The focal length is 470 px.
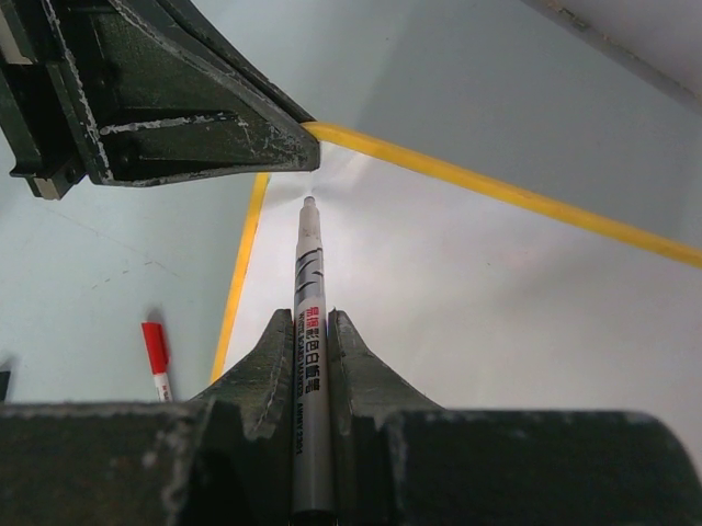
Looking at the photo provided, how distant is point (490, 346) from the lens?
0.837ft

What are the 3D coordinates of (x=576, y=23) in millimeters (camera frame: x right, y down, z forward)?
(221, -236, 479)

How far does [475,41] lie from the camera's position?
1.485ft

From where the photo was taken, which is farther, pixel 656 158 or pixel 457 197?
pixel 656 158

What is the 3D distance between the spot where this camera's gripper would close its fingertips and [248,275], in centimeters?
9.8

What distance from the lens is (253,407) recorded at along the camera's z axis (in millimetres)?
72

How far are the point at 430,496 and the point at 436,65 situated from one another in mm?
462

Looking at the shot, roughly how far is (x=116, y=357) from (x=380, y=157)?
28.3 centimetres

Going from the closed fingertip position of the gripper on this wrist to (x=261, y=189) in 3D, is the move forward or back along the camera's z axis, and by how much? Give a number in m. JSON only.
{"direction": "forward", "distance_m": 0.055}

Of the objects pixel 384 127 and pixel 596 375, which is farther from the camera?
pixel 384 127

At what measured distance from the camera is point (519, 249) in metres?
0.215

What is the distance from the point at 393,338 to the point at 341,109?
0.243 metres

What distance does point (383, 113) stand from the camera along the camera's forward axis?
0.426 m

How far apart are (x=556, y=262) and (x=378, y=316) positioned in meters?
0.088

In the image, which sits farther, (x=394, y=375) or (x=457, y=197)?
(x=457, y=197)

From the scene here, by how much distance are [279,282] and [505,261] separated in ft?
0.357

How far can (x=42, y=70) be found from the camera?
148 mm

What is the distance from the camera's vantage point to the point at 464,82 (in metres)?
0.444

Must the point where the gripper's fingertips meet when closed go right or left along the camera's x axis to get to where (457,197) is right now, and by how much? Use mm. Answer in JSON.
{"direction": "right", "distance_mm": 56}

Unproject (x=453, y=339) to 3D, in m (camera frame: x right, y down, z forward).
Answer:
(0.054, 0.040, 0.254)

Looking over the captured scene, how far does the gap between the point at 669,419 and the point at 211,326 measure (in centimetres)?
31.0

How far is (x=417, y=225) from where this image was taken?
8.33 inches

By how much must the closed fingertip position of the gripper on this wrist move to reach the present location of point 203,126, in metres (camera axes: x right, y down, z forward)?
(-0.043, -0.069, 0.024)

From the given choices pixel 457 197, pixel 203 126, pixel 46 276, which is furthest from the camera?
pixel 46 276

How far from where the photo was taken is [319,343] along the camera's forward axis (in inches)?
4.37

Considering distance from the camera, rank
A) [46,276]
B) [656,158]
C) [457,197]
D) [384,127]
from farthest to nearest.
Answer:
[656,158] → [384,127] → [46,276] → [457,197]

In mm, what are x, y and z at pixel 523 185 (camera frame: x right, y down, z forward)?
(156, -70, 440)
